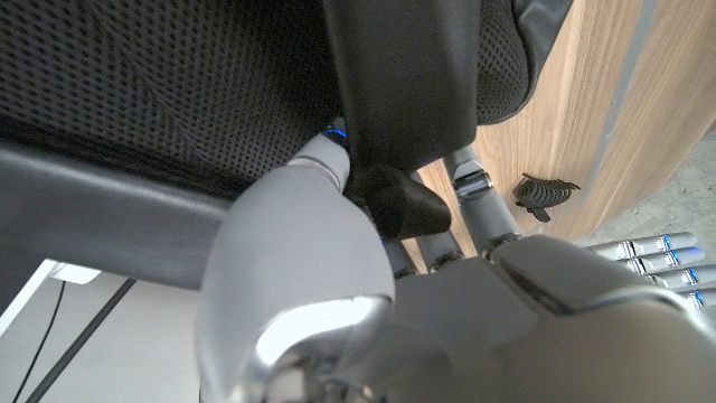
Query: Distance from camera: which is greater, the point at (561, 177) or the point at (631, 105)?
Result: the point at (561, 177)
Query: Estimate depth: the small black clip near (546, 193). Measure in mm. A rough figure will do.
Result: 358 mm
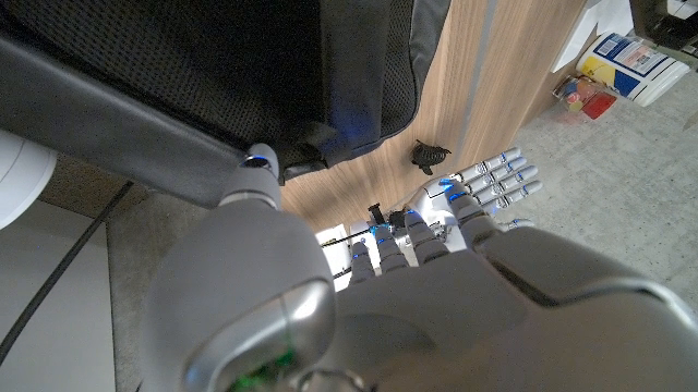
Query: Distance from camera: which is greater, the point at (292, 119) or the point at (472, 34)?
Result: the point at (472, 34)
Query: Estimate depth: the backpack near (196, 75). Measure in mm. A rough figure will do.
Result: 156 mm
